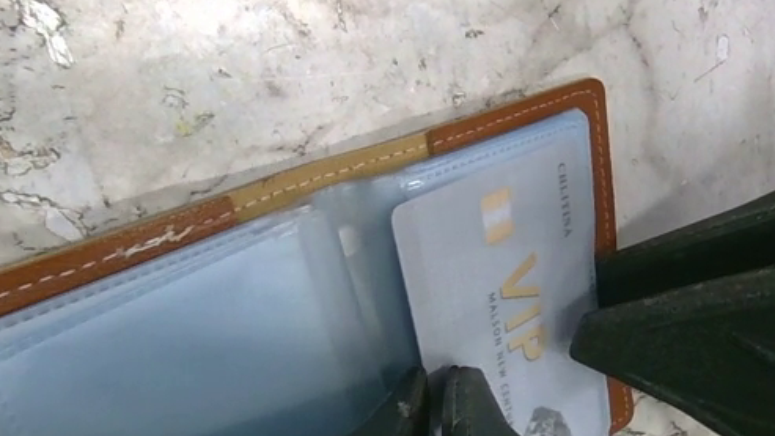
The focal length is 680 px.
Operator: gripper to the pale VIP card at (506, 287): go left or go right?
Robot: right
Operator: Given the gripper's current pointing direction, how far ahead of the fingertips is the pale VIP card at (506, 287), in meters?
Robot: 0.021 meters
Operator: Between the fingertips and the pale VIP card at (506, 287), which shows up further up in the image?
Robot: the pale VIP card at (506, 287)
